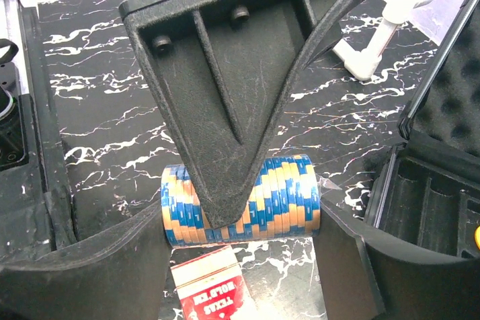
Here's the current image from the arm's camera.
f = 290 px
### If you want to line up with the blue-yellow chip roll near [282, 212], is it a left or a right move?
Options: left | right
right

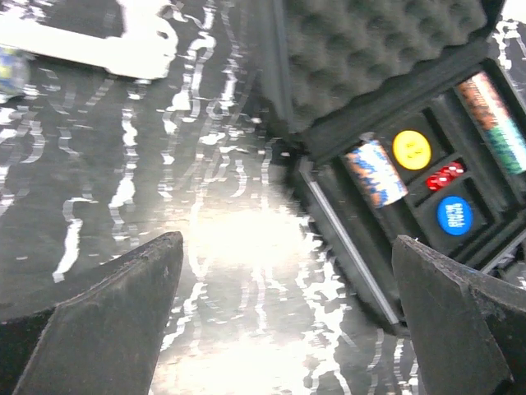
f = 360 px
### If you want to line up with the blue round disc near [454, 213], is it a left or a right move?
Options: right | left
right

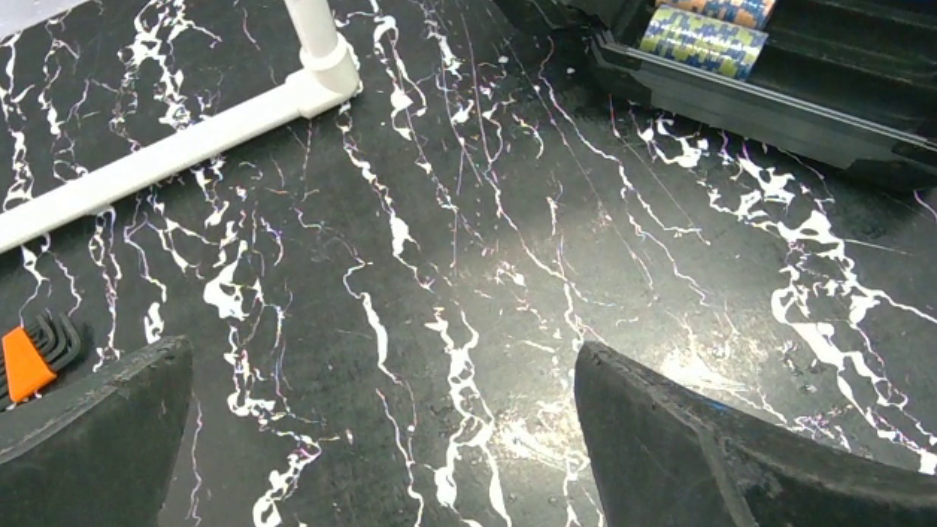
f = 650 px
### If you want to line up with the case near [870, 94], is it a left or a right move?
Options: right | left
right

